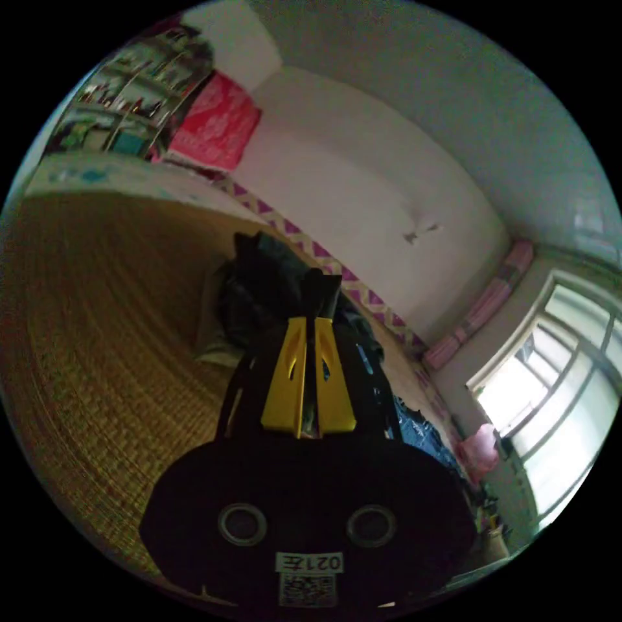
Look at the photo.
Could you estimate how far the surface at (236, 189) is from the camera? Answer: 6.4 feet
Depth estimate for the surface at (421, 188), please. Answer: 5.9 feet
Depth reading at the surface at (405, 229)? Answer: 6.7 feet
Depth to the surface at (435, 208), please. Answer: 6.1 feet
